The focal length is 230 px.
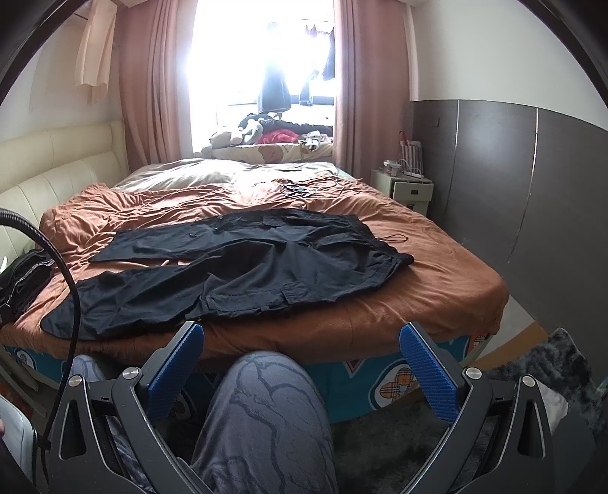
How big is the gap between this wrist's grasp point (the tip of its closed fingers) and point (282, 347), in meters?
0.244

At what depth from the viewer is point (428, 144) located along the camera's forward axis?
1656 millimetres

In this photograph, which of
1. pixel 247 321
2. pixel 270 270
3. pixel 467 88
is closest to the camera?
pixel 247 321

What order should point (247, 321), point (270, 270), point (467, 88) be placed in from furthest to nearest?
point (467, 88)
point (270, 270)
point (247, 321)

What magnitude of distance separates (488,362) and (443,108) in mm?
1806

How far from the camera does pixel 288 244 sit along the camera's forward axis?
57.2 centimetres

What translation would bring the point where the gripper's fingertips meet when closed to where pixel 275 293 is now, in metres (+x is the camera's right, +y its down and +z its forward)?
(-0.043, 0.021, 0.282)

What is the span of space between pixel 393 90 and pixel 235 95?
149.8 centimetres

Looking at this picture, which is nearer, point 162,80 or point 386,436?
point 386,436

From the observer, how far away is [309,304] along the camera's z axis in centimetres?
38.6

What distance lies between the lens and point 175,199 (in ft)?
3.461

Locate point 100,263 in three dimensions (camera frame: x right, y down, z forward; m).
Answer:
(-0.589, 0.009, 0.532)

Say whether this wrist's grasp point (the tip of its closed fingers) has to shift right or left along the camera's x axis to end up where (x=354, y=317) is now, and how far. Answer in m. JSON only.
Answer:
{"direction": "right", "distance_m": 0.089}

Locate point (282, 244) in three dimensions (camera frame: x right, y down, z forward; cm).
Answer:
(-4.1, -3.9, 57.7)

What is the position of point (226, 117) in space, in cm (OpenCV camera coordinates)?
(-70.9, -138.6, 196.1)

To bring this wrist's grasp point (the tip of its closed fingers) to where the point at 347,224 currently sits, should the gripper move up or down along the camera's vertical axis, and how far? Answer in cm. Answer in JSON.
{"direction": "up", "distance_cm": 14.8}

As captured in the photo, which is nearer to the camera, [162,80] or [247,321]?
[247,321]

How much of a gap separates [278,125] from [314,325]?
81.70 inches

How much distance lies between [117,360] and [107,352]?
2.4 centimetres

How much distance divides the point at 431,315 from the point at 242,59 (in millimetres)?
2568

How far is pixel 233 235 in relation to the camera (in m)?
0.647

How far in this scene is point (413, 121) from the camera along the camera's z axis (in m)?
1.771

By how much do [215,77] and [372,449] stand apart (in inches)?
109.74

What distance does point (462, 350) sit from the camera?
18.15 inches

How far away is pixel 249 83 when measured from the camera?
1846mm

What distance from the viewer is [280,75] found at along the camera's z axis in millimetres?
1821

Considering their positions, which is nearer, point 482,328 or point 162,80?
point 482,328
